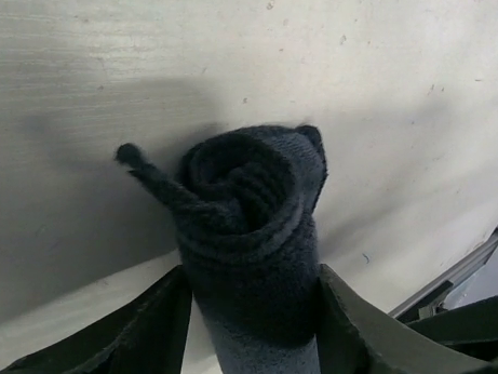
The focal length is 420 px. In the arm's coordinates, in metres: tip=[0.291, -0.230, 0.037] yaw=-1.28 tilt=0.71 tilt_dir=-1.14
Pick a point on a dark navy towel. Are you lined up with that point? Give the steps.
Dark navy towel: at (241, 199)
Going straight down, the gripper lands at: (252, 267)
Error right in the picture ≈ -0.003 m
Error up in the picture ≈ 0.033 m
Picture right, in the arm's axes = (cos(yaw), sin(yaw)) = (cos(-1.28), sin(-1.28)) = (0.287, -0.958)
Picture up, in the arm's axes = (-sin(yaw), cos(yaw)) = (0.958, 0.287)
Move = error right * picture right + error up * picture up = -0.003 * (0.287, -0.958) + 0.033 * (0.958, 0.287) = (0.031, 0.012) m
New position = tip + move = (0.291, -0.230) + (0.031, 0.012) = (0.322, -0.218) m
Length of the move = sqrt(0.031^2 + 0.012^2) = 0.033 m
Lined up (within 0.02 m)? 0.033 >= 0.02, so no
